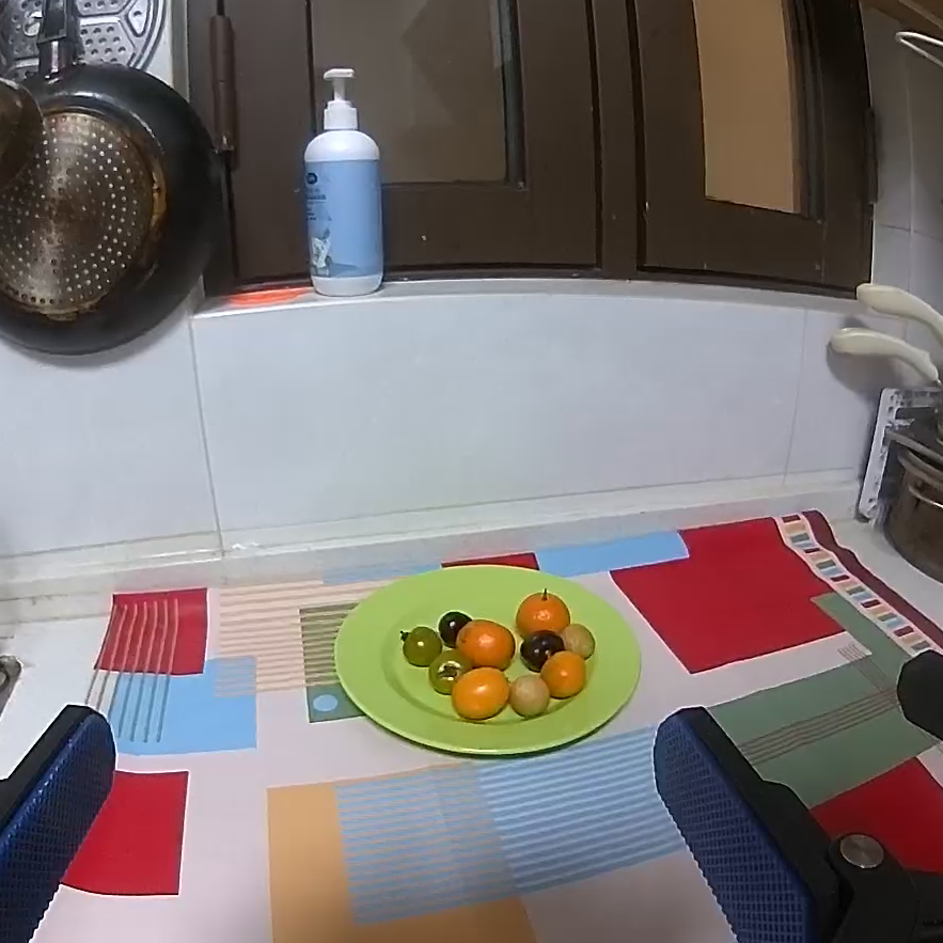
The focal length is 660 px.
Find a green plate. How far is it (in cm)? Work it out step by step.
Position in the image: (394, 694)
Opposite edges: (334, 660), (639, 660)
Apparent size = 639 - 334 = 305 px
Actual size ≈ 21.8 cm
Distance = focal length * actual size / apparent size = 660 * 21.8 / 305 = 47.2 cm
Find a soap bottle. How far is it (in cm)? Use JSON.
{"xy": [341, 159], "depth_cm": 44.2}
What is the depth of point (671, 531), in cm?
60.7
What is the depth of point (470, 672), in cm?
41.8
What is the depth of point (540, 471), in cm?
58.1
